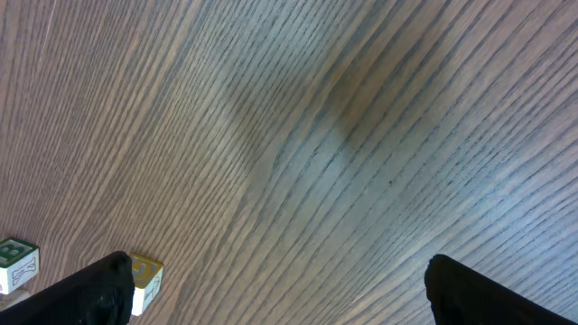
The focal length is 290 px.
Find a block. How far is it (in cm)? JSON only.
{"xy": [19, 252], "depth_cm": 25.9}
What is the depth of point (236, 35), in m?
0.177
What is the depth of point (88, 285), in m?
0.069
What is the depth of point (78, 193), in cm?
23.9
